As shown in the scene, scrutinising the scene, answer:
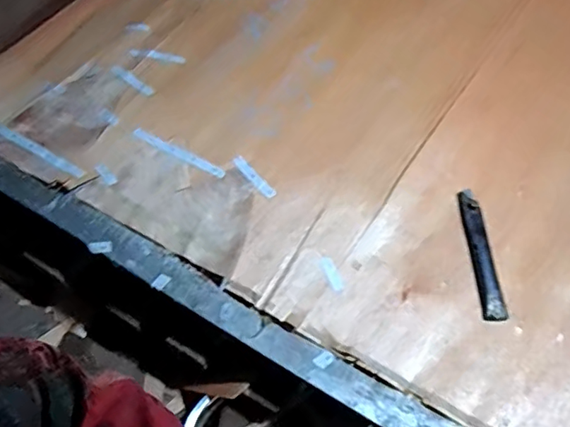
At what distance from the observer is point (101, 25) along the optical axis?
2.823 ft

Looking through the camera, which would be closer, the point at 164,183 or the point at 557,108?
the point at 164,183

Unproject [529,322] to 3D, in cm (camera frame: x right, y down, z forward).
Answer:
(26.3, 11.6, 59.8)

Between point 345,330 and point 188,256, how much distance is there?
197 millimetres

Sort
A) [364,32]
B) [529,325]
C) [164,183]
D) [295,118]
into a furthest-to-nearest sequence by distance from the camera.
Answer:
[364,32]
[295,118]
[164,183]
[529,325]

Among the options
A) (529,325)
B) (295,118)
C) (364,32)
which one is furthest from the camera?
(364,32)

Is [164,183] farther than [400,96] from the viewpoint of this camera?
No

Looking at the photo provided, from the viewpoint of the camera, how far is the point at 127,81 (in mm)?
740

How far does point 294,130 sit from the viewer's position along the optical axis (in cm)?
71.5

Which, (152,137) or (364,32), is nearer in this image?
(152,137)

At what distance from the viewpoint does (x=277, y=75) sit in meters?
0.756

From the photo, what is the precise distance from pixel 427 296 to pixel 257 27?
517mm

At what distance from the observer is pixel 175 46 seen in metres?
0.802

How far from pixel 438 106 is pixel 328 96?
0.516 feet

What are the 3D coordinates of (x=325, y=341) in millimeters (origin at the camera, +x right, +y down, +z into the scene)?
(41, 137, 583)

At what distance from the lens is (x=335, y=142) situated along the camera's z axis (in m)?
0.708

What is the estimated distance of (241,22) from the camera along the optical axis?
858mm

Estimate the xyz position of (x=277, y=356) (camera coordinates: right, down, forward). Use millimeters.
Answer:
(-10, 151, 575)

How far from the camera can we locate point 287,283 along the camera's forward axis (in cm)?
60.7

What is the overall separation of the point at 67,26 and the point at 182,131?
355 millimetres

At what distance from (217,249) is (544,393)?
37.2 cm

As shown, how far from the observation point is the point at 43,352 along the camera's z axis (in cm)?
34.5

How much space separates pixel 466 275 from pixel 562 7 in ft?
1.759
